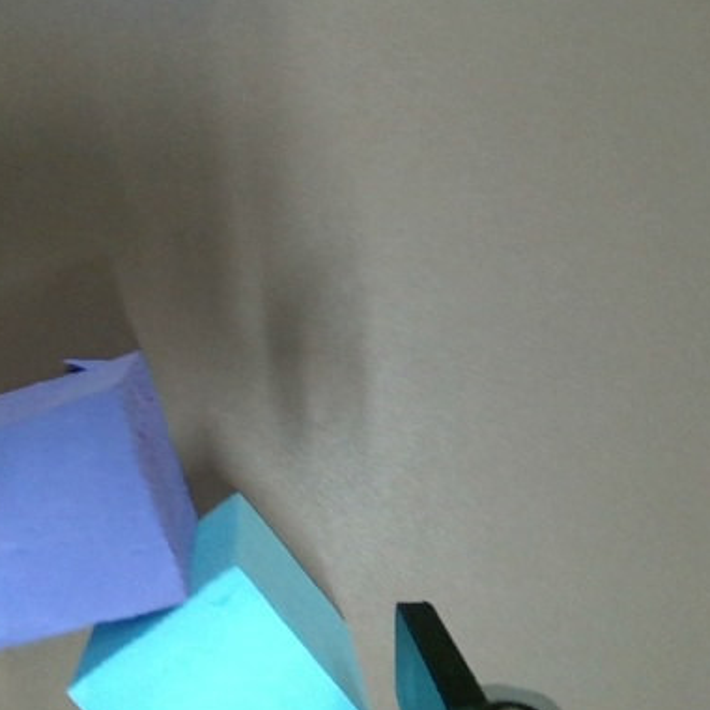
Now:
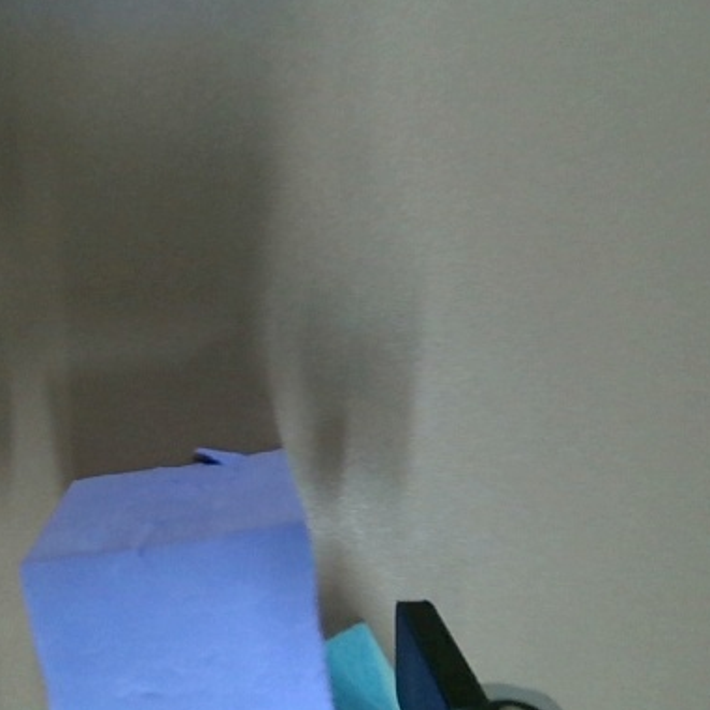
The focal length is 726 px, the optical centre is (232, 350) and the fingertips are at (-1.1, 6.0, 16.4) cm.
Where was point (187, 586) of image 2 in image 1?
[30, 455]
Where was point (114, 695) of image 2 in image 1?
out of view
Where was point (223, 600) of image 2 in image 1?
[60, 463]
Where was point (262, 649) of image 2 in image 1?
[101, 499]
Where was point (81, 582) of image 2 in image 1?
out of view
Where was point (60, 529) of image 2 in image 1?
out of view
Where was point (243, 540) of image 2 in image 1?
[68, 410]
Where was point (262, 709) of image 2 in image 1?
[110, 549]
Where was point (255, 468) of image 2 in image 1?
[109, 366]
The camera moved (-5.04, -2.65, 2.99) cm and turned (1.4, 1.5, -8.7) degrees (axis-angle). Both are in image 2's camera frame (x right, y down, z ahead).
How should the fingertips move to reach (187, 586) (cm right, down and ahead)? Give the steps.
Match in image 1: (30, 455)
Lens distortion: small
Corrected for the turn = (30, 455) rotated by (-1.4, -1.5, 8.7) degrees = (-6, 440)
Shift in x = -6 - 187 = -193 px
Pixels from centre = -6 - 232 = -238 px
Depth = (focal length * move right - pixels from centre * move ahead) / shift = (726 * (-5.04) - (-238) * 2.99) / (-193) = (-3659.04 - (-711.62)) / (-193) = -2947.42 / (-193) = 15.3 cm
Right of the camera = (x - centre x) * depth / focal length = (187 - 232) * 15.3 / 726 = -0.9 cm
Down from the camera = (y - centre y) * depth / focal length = (586 - 350) * 15.3 / 726 = 5.0 cm
Offset = (right, down, depth) - fingertips = (-0.9, 5.0, 15.3) - (-1.1, 6.0, 16.4) = (0.2, -1.0, -1.1) cm
Between the fingers? maybe
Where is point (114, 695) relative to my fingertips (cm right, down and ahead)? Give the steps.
Match in image 1: out of view, so can't triangulate
Estimated depth ≈ 15.4 cm
Right of the camera = (x - centre x) * depth / focal length = (114 - 232) * 15.4 / 726 = -2.5 cm
Down from the camera = (y - centre y) * depth / focal length = (695 - 350) * 15.4 / 726 = 7.3 cm
Offset = (right, down, depth) - fingertips = (-2.5, 7.3, 15.4) - (-1.1, 6.0, 16.4) = (-1.4, 1.3, -1.0) cm
Between the fingers? maybe
